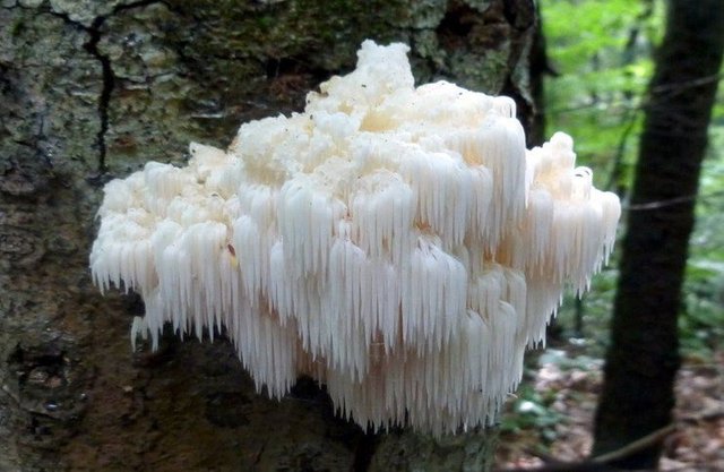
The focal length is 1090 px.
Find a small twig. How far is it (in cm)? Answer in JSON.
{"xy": [635, 445], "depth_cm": 213.0}
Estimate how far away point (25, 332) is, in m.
1.568
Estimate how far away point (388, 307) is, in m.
1.388
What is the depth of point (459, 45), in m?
1.716
